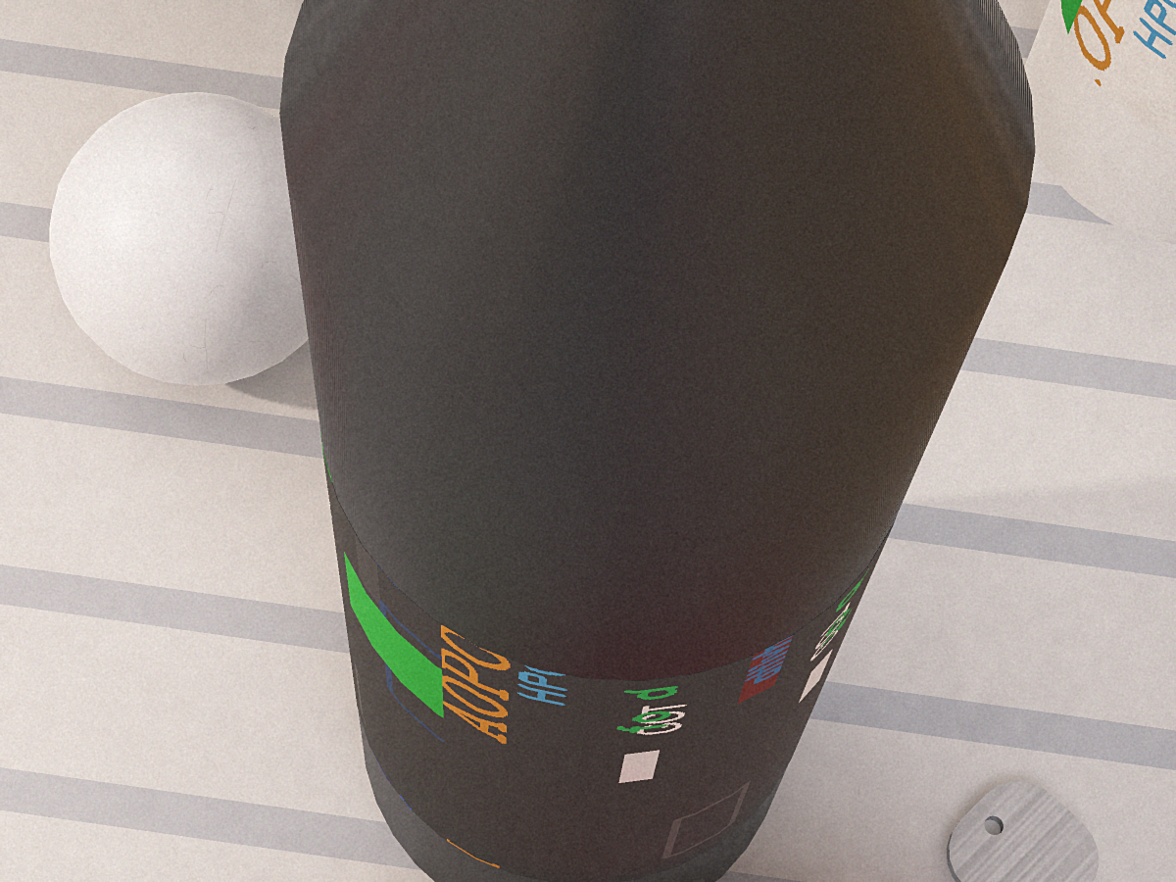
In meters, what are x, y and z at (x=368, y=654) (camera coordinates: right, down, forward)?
(-0.036, 0.035, 0.372)

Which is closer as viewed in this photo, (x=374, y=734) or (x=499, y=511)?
(x=499, y=511)

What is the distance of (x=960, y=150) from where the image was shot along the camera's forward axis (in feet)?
0.806

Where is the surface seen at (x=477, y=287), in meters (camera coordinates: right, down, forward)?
(-0.012, -0.016, 0.242)

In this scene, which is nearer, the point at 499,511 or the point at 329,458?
the point at 499,511

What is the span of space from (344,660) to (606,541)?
0.712 feet

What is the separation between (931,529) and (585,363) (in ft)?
0.884

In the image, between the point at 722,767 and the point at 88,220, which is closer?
the point at 722,767

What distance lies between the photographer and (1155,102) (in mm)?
492

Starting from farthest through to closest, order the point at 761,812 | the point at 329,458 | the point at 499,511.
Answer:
the point at 761,812, the point at 329,458, the point at 499,511

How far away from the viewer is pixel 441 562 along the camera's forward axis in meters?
0.299

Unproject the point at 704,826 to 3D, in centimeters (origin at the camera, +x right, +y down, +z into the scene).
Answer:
(2.1, 6.8, 40.5)

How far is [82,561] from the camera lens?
48.7cm

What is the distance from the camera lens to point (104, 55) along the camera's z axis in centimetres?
54.1

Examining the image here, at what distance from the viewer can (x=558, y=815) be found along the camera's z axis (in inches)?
15.04

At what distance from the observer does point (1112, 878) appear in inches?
18.46

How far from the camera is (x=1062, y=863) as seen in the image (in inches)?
18.37

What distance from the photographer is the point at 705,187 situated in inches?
9.01

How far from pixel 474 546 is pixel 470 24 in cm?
8.0

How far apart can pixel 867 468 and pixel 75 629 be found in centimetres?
25.2

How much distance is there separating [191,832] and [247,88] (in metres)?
0.179

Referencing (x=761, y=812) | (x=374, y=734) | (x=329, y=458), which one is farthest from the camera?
(x=761, y=812)
